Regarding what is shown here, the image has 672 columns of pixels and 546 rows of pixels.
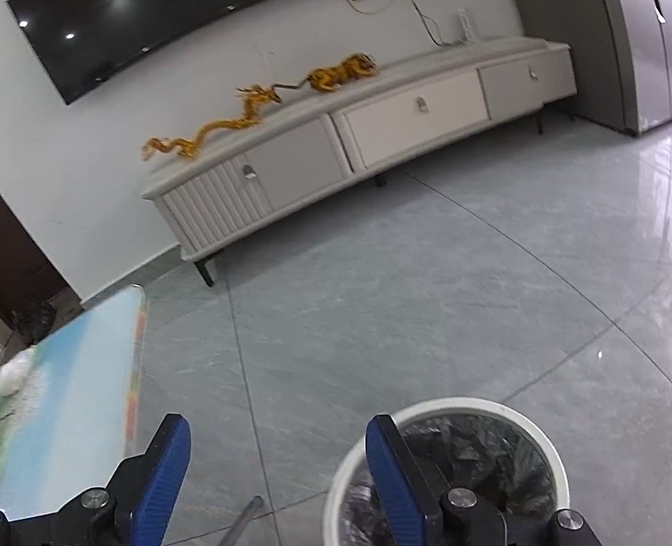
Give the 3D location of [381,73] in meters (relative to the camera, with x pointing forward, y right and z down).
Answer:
(1.278, 0.185, -0.728)

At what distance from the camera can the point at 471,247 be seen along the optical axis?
101.7cm

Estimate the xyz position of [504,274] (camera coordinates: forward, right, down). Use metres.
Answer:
(0.900, 0.417, -0.007)

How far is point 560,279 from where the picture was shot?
2.699 ft

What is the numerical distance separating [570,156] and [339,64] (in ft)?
2.99

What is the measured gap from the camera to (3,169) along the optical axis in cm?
107.4

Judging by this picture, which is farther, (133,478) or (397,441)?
(397,441)

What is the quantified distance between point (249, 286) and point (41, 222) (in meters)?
0.95

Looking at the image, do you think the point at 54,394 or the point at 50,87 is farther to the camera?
the point at 50,87

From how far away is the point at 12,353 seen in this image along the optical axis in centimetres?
160.0

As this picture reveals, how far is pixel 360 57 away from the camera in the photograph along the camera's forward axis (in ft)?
4.06

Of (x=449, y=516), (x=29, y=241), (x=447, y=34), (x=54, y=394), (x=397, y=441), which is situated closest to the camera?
(x=449, y=516)

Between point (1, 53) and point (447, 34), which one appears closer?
point (1, 53)

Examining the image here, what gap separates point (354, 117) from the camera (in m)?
1.19

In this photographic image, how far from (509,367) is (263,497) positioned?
53.8cm

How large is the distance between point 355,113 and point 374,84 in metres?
0.13

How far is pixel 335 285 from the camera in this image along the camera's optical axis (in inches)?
42.26

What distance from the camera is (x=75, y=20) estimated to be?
2.903ft

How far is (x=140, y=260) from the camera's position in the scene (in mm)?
1479

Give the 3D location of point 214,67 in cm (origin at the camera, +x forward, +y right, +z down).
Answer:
(121.5, -40.4, -75.8)

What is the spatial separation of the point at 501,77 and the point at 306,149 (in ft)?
2.70

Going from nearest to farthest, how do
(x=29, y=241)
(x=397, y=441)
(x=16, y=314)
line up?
(x=397, y=441) → (x=16, y=314) → (x=29, y=241)

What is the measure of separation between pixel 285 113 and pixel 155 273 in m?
0.86
